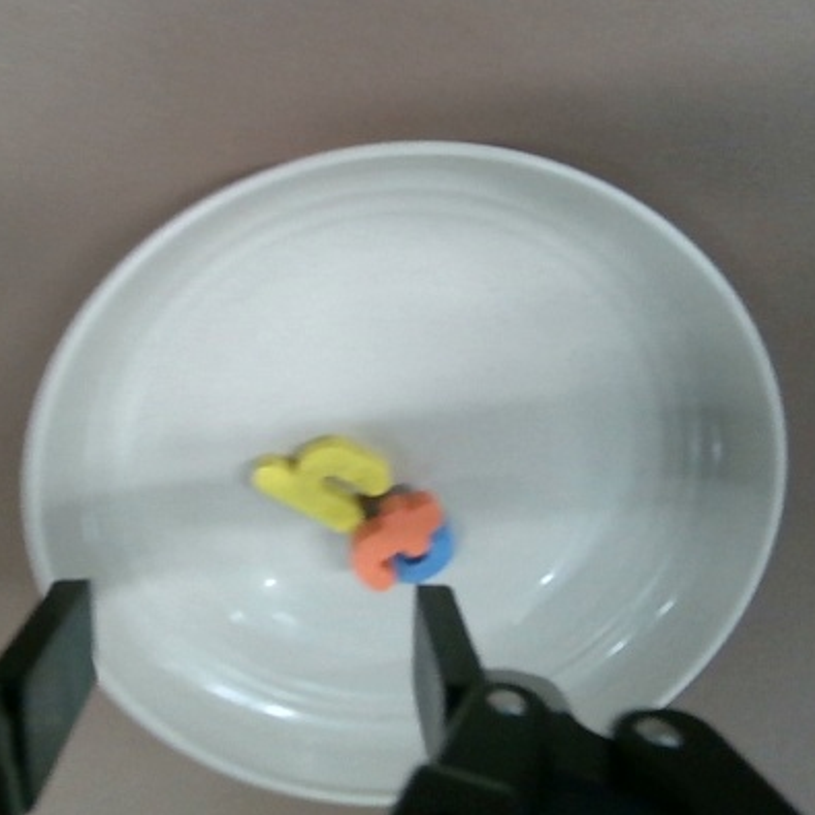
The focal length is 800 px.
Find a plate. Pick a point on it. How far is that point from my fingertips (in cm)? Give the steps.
Where the fingertips would meet: at (258, 622), depth: about 16.4 cm
Plate: at (477, 312), depth: about 21.1 cm
Ahead = object depth - fingertip depth = 21.1 - 16.4 = 4.7 cm
Right of the fingertips: about 5.5 cm
Down from the fingertips: about -6.5 cm
Distance = sqrt(ahead^2 + right^2 + down^2) = sqrt(4.7^2 + 5.5^2 + (-6.5)^2) = 9.7 cm
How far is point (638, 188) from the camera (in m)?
0.205
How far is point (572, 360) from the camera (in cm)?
21.5
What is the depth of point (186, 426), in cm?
22.0
